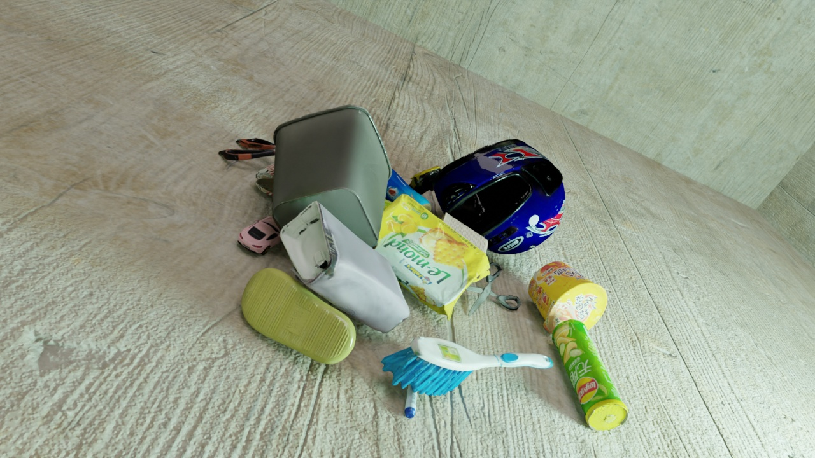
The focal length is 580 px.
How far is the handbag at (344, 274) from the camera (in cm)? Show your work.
Edge pixels: (287, 223), (403, 320)
Actual size parallel to the image plane ≈ 23.8 cm
Size in pixels = √((403 - 287)² + (320 - 223)²) = 151 px
Depth = focal length · actual size / size in pixels = 580 · 23.8 / 151 = 91.4 cm
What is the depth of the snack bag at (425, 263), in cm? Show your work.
Edge pixels: (386, 201), (485, 276)
Actual size parallel to the image plane ≈ 23.9 cm
Size in pixels = √((485 - 386)² + (276 - 201)²) = 124 px
Depth = focal length · actual size / size in pixels = 580 · 23.9 / 124 = 111.8 cm
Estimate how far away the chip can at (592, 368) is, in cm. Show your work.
Edge pixels: (559, 322), (614, 428)
Actual size parallel to the image plane ≈ 21.8 cm
Size in pixels = √((614 - 559)² + (428 - 322)²) = 119 px
Depth = focal length · actual size / size in pixels = 580 · 21.8 / 119 = 106.3 cm
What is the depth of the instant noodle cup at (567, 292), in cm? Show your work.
Edge pixels: (529, 295), (607, 295)
Actual size parallel to the image plane ≈ 16.1 cm
Size in pixels = 607 - 529 = 78 px
Depth = focal length · actual size / size in pixels = 580 · 16.1 / 78 = 119.7 cm
